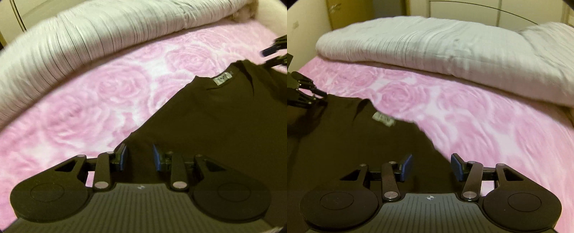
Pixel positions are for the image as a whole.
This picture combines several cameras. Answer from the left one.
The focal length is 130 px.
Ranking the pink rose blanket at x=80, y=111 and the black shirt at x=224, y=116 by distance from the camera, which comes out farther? the pink rose blanket
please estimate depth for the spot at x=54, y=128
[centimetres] around 20.2 cm
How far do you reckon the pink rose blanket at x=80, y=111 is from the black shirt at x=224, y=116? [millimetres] around 236 mm
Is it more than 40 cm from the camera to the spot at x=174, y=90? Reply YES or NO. NO
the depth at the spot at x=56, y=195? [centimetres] around 4.8 cm
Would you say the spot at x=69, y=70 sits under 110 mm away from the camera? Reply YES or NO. NO
